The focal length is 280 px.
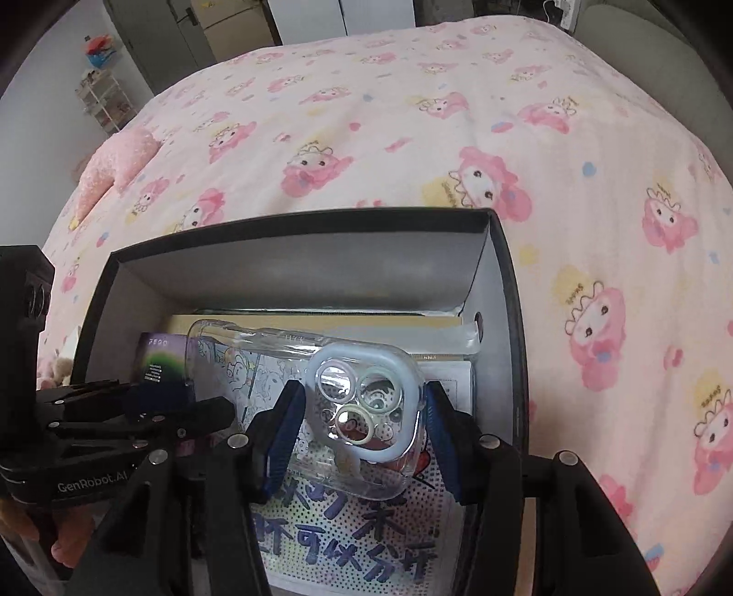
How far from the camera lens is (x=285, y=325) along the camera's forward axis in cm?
20.5

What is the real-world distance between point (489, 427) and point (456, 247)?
0.320 feet

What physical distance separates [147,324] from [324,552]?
24.8 cm

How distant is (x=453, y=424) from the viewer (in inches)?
3.23

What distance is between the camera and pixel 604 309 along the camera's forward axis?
0.504ft

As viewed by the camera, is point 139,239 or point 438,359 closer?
point 438,359

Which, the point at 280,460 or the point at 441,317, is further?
the point at 441,317

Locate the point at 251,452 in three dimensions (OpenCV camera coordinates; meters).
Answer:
(-0.031, 0.039, 0.068)

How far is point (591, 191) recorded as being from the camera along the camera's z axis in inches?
6.76

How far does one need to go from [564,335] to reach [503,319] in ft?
0.315

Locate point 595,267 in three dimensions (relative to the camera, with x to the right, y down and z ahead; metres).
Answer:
(0.186, -0.037, 0.167)

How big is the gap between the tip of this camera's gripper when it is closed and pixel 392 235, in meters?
0.081

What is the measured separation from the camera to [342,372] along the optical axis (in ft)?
0.378

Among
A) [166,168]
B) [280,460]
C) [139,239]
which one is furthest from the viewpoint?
[166,168]

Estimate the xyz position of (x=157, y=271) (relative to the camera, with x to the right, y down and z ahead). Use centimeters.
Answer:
(-17.5, -3.6, 19.3)

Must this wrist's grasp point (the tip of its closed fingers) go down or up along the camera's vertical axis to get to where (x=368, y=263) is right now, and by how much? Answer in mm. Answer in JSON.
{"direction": "up", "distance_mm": 67}

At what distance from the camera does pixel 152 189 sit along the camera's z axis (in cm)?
34.4

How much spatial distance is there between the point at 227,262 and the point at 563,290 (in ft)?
0.821

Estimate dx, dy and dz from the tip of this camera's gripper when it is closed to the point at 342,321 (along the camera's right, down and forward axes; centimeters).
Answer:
(-1.5, -3.1, 7.1)

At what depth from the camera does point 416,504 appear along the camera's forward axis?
0.130m

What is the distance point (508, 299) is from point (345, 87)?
45.7 cm

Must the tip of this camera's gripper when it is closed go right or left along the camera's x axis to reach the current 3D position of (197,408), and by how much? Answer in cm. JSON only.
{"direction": "left", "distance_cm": 8.6}

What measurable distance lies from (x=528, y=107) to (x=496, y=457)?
370 mm

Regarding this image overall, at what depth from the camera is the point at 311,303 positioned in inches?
8.75

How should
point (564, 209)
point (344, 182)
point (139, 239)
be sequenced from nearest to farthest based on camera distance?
point (564, 209)
point (344, 182)
point (139, 239)

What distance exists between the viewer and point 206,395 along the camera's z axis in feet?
0.563

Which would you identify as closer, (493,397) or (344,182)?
(493,397)
